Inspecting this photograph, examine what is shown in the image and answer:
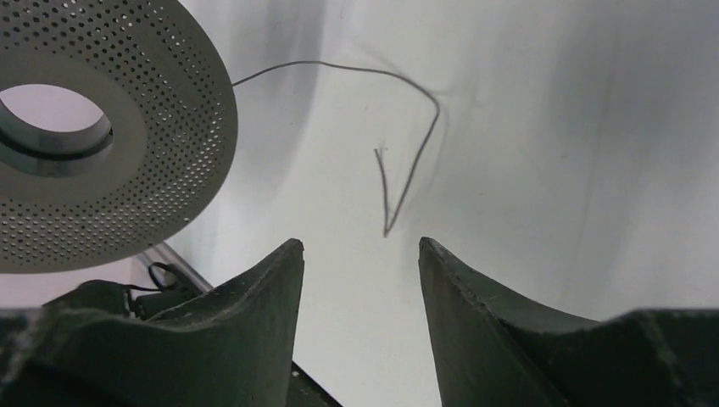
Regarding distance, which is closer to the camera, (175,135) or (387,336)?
(175,135)

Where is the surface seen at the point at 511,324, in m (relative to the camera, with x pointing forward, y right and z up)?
(0.065, 0.027, -0.021)

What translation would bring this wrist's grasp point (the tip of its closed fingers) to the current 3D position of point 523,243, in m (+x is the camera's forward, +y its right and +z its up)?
(0.044, 0.086, -0.004)

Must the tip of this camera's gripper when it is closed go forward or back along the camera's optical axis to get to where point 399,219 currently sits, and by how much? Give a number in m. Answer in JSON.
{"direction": "forward", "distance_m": 0.102}

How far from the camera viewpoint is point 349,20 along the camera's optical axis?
287 mm

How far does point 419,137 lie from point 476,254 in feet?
0.28

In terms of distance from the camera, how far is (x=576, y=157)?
0.577 ft

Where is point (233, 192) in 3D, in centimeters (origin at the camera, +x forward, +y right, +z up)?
(42.2, -14.9, 1.5)

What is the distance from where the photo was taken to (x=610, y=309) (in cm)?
16.6

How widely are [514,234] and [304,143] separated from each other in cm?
20.1

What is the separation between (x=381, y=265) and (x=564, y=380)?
0.22m

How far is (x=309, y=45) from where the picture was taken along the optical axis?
1.061ft

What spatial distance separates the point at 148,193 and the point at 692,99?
29.1 cm

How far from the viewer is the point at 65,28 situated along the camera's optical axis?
6.79 inches

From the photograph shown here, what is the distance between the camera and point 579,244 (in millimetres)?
175

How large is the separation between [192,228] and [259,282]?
1.516 feet

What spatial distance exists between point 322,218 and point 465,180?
135mm

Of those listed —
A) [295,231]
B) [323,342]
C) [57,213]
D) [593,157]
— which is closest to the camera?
[593,157]

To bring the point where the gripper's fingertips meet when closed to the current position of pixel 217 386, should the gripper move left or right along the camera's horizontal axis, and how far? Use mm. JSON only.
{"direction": "left", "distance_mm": 24}

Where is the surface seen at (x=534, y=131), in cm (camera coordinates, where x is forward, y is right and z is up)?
(19.0, 9.0, 3.8)

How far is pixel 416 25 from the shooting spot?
24.3cm

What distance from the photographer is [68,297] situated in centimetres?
39.9

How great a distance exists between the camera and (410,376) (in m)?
0.24

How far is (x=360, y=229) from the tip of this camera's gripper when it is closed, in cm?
12.9

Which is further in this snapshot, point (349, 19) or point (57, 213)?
point (349, 19)

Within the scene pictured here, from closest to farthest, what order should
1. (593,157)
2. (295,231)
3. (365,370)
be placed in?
(593,157)
(365,370)
(295,231)
